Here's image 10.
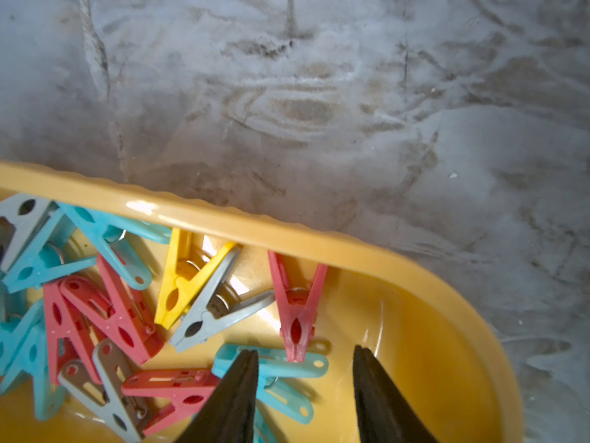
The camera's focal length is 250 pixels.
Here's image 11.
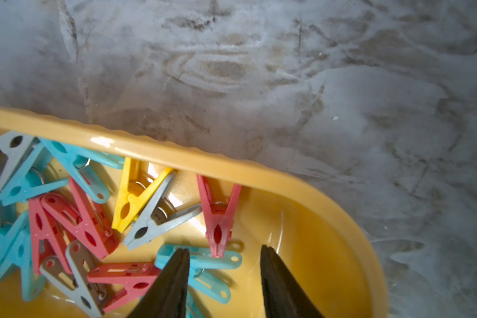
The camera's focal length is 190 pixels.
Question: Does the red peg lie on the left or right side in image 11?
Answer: left

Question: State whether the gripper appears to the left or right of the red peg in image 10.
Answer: right

